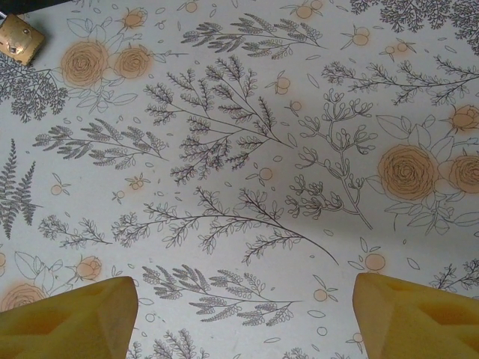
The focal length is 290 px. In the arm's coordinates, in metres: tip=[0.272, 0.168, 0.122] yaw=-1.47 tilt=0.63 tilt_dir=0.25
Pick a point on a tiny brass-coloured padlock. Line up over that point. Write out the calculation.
Tiny brass-coloured padlock: at (20, 40)
Spot straight below the gripper: (261, 260)
Gap right in the picture ≈ -0.179 m
Gap up in the picture ≈ 0.167 m
Picture right, in the arm's axes = (cos(yaw), sin(yaw)) = (cos(-1.47), sin(-1.47)) = (0.101, -0.995)
Picture up, in the arm's axes = (-sin(yaw), cos(yaw)) = (0.995, 0.101)
Move = gap right × picture right + gap up × picture up = -0.179 × (0.101, -0.995) + 0.167 × (0.995, 0.101) = (0.148, 0.195) m
Target = tip + move = (0.272, 0.168) + (0.148, 0.195) = (0.420, 0.363) m
Length of the move = √(0.148² + 0.195²) = 0.245 m
Lined up to begin with (within 0.02 m)? 0.245 ≥ 0.02, so no
